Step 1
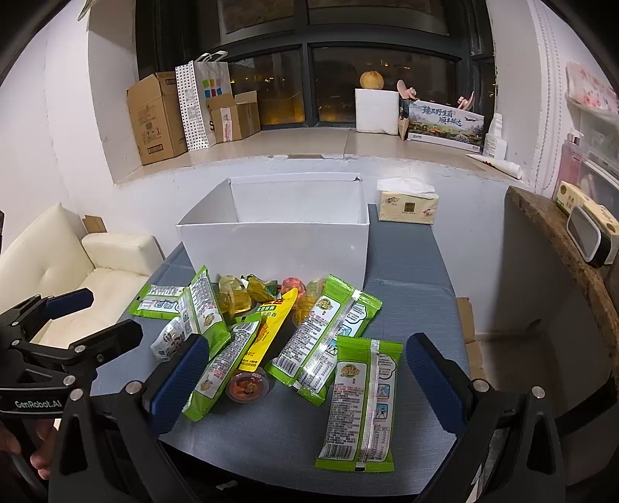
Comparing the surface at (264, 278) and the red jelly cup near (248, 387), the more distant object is the surface at (264, 278).
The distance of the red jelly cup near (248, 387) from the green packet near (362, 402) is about 12.2 cm.
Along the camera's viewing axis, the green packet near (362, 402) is 20.6 cm out.
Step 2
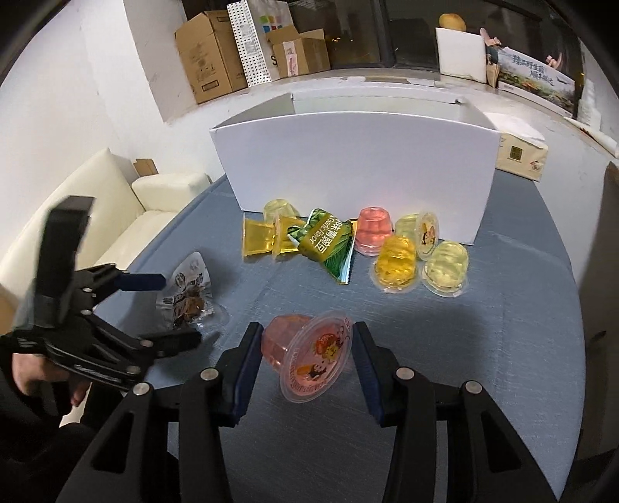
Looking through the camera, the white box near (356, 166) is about 19.4 cm away.
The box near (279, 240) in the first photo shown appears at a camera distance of 31.8 cm.
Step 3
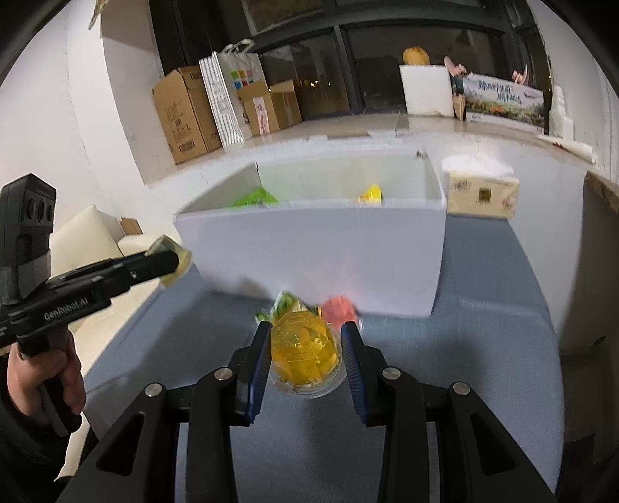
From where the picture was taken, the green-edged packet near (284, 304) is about 23.5 cm away.
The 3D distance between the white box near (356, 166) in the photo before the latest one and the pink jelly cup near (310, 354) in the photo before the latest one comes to 16.2 cm.
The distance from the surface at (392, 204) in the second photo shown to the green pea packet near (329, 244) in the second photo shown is 7.3 cm.
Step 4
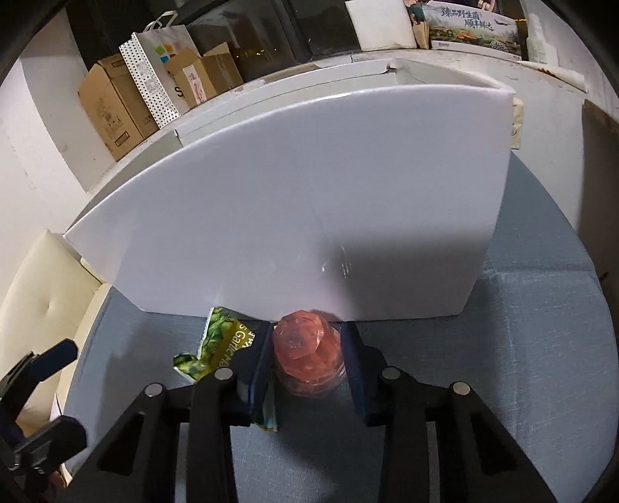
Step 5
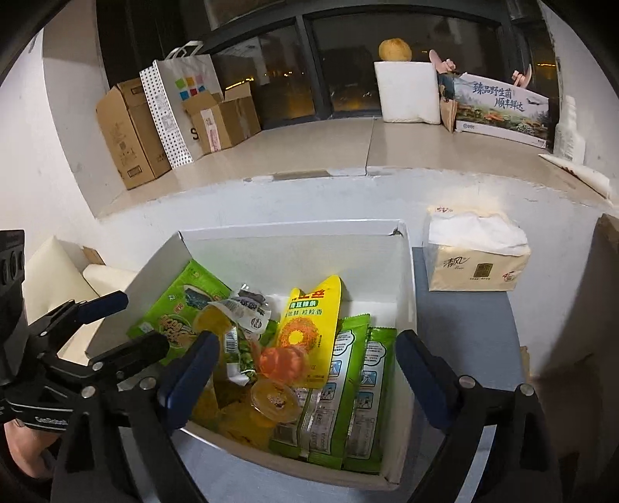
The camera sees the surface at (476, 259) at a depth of 22.1 cm.
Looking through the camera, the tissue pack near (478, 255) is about 21.7 cm away.
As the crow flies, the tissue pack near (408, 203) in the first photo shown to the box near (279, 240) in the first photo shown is 31.8 cm.
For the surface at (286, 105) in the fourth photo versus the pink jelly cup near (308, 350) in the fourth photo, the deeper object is the surface at (286, 105) in the fourth photo.
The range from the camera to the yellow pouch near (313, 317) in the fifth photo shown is 24.6 cm.
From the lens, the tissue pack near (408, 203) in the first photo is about 47.0 cm away.
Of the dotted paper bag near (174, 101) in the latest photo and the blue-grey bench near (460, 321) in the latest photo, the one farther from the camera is the dotted paper bag.
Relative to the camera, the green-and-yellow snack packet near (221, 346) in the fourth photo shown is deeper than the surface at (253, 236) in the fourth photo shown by 3.5 cm.
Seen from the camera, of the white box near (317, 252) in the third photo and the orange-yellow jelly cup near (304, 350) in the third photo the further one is the white box.
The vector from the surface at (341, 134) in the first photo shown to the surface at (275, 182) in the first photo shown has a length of 45.9 cm.
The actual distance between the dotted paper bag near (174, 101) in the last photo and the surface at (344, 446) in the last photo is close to 89.1 cm.
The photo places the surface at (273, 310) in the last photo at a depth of 30.3 cm.
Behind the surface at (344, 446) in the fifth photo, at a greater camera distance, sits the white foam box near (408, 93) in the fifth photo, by 29.0 cm.
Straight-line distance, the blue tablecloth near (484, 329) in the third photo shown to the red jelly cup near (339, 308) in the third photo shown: 15.0 cm.
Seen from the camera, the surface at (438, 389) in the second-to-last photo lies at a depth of 7.0 cm.
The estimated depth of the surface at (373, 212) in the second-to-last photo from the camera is 7.1 cm.
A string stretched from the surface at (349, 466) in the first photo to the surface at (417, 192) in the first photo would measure 49.0 cm.
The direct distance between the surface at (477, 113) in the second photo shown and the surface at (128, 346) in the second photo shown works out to 37.2 cm.
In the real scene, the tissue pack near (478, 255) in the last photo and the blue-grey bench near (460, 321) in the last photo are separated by 8.1 cm, point to point.
